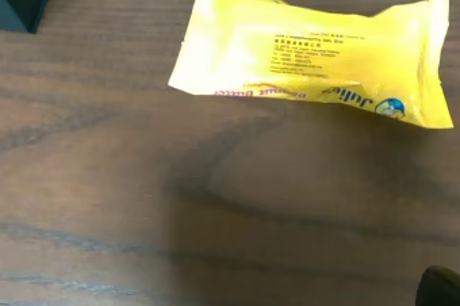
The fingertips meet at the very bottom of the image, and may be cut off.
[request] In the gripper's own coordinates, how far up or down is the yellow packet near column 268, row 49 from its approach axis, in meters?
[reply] 0.026 meters up
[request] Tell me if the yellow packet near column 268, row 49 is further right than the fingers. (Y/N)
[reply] Y
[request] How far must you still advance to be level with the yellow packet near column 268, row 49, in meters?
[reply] 0.130 meters
